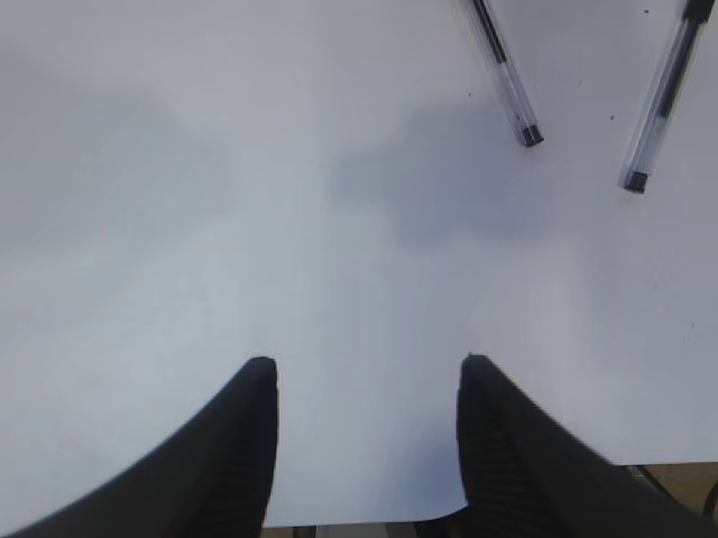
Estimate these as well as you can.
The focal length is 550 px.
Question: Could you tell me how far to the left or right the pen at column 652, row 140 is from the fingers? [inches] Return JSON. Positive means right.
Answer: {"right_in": 5.4}

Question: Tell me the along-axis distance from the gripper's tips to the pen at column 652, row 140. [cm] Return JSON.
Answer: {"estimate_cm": 16.6}

